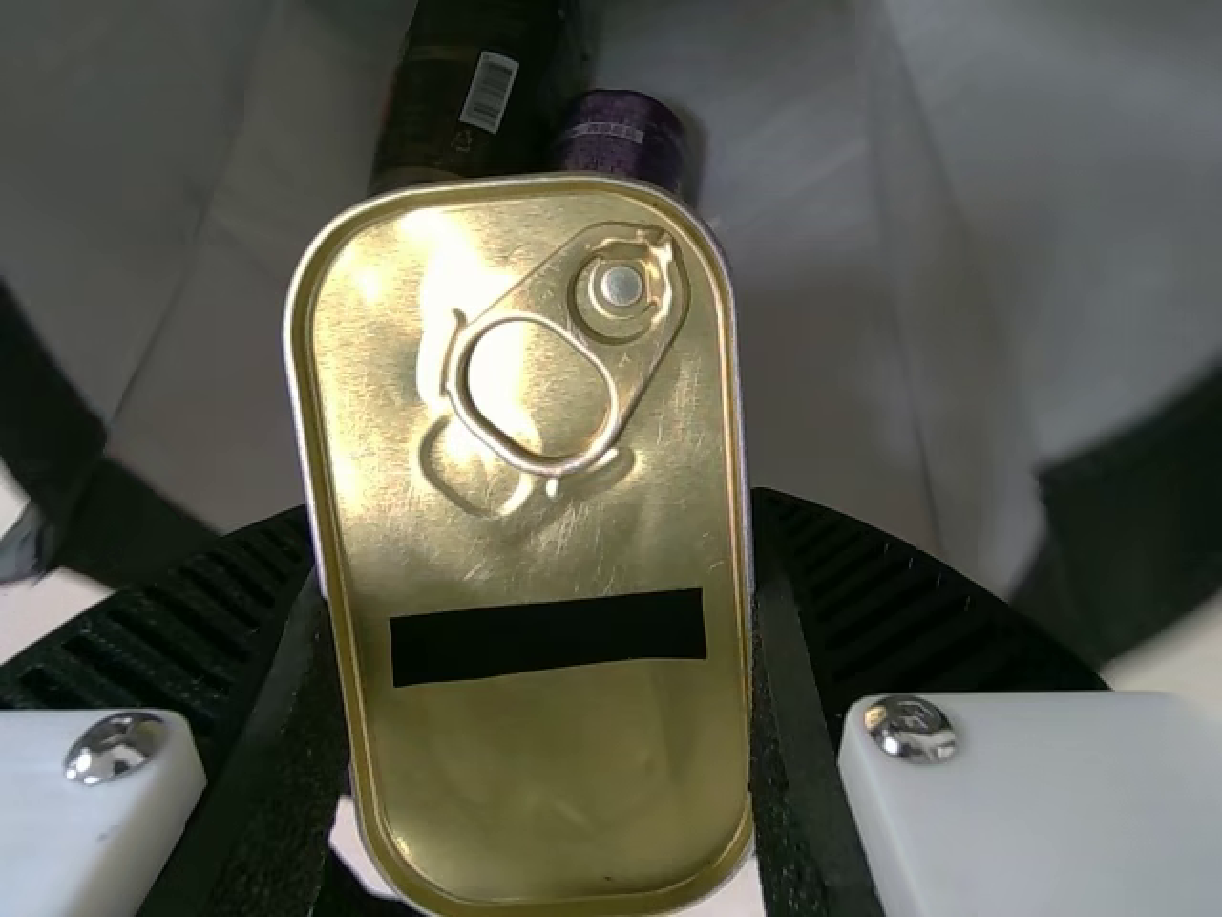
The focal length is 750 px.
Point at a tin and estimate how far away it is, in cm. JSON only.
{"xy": [545, 744], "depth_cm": 9.6}
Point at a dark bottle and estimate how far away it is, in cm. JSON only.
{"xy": [466, 94], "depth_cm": 28.2}
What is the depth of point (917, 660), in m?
0.077
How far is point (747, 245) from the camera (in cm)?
31.7
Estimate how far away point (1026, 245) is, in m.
0.307
